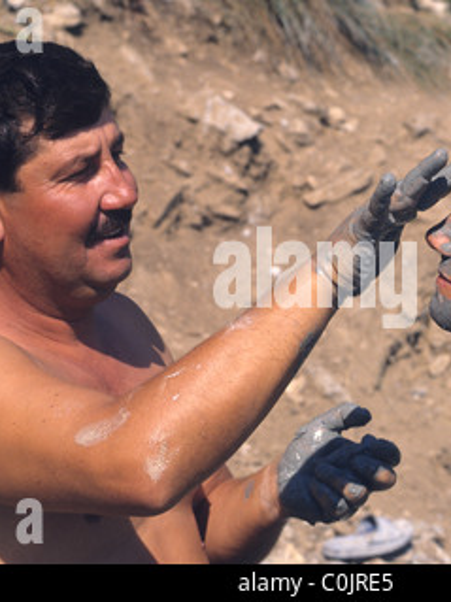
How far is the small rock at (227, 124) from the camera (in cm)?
548.0
